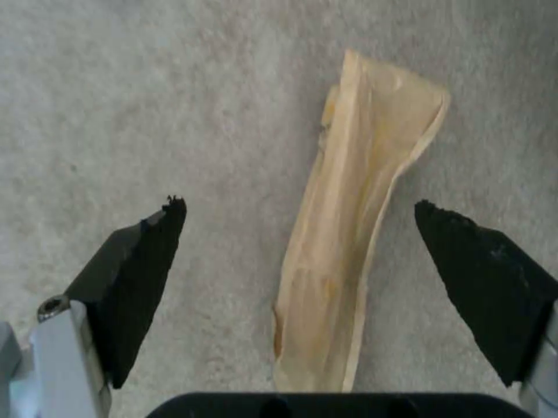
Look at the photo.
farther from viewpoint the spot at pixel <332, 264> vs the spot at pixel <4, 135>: the spot at pixel <4, 135>
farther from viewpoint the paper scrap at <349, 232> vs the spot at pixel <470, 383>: the spot at pixel <470, 383>
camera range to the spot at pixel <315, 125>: 9.2in
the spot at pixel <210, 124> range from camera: 9.5in
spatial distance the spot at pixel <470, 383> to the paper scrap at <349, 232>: 5.3in
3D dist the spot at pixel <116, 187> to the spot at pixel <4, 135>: 4.6in
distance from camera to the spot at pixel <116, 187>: 9.6in
